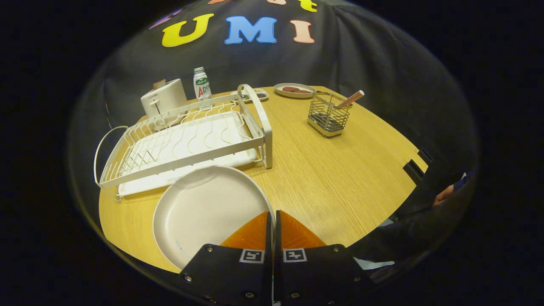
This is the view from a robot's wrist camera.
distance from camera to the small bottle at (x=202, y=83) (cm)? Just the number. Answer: 35.9
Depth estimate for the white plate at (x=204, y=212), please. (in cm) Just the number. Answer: 16.2
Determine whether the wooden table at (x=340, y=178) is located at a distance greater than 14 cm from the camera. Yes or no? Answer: yes
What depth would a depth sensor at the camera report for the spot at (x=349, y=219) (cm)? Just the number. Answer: 16.5
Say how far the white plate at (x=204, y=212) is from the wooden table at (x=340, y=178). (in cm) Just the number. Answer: 23.0
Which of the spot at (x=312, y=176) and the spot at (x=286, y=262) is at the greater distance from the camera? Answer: spot at (x=312, y=176)
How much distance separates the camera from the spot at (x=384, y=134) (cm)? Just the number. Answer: 36.5
